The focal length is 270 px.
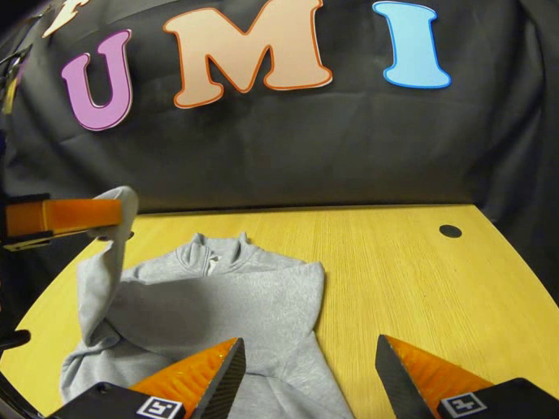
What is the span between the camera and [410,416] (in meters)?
0.06

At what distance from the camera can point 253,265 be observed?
440mm

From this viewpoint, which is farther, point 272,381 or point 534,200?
point 534,200

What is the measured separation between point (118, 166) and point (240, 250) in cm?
50.9

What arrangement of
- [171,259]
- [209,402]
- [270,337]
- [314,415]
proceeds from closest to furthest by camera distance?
[209,402], [314,415], [270,337], [171,259]

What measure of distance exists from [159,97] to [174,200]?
1.099 feet

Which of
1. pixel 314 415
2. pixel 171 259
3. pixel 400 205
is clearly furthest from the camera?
pixel 400 205

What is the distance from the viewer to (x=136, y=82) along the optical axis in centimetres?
53.1

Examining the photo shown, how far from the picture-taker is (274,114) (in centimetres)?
59.0

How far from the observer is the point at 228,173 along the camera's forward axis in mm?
666

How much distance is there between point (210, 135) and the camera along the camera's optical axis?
2.050 ft

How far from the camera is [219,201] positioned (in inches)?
27.85

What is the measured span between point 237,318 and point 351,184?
46.8 cm

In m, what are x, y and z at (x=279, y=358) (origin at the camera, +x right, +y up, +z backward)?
(-0.005, -0.200, -0.265)

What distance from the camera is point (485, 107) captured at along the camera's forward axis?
527 mm

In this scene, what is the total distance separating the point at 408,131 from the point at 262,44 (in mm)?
439

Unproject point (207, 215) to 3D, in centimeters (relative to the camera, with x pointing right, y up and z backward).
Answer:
(-19.9, -1.6, -70.2)

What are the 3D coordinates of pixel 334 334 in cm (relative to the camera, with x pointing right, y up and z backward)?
(7.1, -19.2, -30.9)

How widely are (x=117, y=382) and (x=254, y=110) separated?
664 mm

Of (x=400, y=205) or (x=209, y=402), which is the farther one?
(x=400, y=205)

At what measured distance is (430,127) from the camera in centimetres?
57.0

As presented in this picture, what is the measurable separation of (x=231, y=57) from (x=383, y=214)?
0.58m

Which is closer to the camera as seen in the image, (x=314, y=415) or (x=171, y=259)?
(x=314, y=415)
